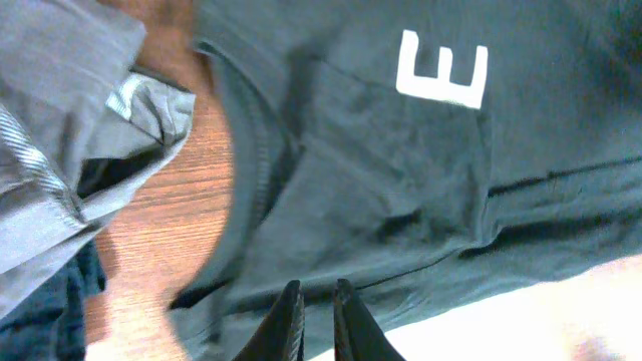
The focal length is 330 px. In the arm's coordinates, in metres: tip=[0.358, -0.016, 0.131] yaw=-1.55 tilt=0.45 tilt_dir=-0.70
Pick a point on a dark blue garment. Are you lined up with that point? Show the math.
Dark blue garment: at (43, 325)
Going straight down, the gripper lands at: (258, 204)
Gap right in the picture ≈ -0.122 m
Gap up in the picture ≈ -0.058 m
Picture right, in the arm's axes = (cos(yaw), sin(yaw)) = (cos(-1.55), sin(-1.55)) = (0.021, -1.000)
Picture up, in the arm's axes = (-sin(yaw), cos(yaw)) = (1.000, 0.021)
Move = gap right * picture right + gap up * picture up = -0.122 * (0.021, -1.000) + (-0.058) * (1.000, 0.021) = (-0.061, 0.121) m
New position = tip + move = (0.358, -0.016) + (-0.061, 0.121) = (0.297, 0.105) m
Distance to move = sqrt((-0.061)^2 + 0.121^2) = 0.136 m
Lined up (within 0.02 m)? 0.136 >= 0.02, so no
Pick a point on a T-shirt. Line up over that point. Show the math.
T-shirt: at (435, 116)
Going straight down, the gripper lands at: (258, 204)
Gap right in the picture ≈ 0.144 m
Gap up in the picture ≈ 0.066 m
Picture right, in the arm's axes = (cos(yaw), sin(yaw)) = (cos(-1.55), sin(-1.55)) = (0.021, -1.000)
Picture up, in the arm's axes = (-sin(yaw), cos(yaw)) = (1.000, 0.021)
Move = gap right * picture right + gap up * picture up = 0.144 * (0.021, -1.000) + 0.066 * (1.000, 0.021) = (0.069, -0.143) m
New position = tip + move = (0.358, -0.016) + (0.069, -0.143) = (0.427, -0.159) m
Distance to move = sqrt(0.069^2 + (-0.143)^2) = 0.159 m
Lined up before the move (within 0.02 m)? 0.159 >= 0.02, so no
